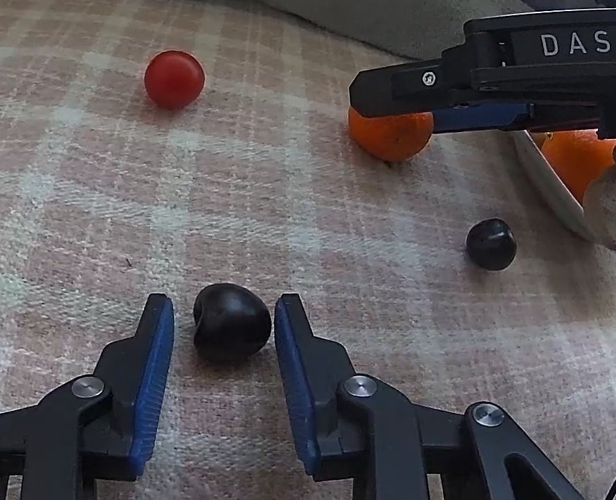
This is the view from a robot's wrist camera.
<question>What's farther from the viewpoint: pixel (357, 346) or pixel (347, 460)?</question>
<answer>Pixel (357, 346)</answer>
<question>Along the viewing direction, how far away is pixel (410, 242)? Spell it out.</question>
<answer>Eighteen centimetres</answer>
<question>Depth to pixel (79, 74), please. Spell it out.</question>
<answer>Fifteen centimetres</answer>
